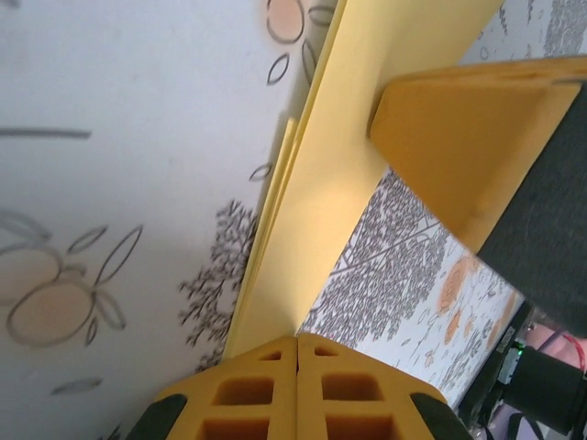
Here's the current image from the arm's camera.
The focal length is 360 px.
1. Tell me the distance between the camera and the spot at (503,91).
Around 66 mm
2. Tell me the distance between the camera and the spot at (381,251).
Around 117 mm
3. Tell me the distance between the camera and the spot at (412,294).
Around 148 mm
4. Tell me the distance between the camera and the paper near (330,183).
Around 86 mm
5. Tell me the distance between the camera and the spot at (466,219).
Around 74 mm
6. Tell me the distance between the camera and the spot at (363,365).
Around 74 mm
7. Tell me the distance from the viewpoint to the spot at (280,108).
Around 70 mm
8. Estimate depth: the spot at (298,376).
Around 70 mm
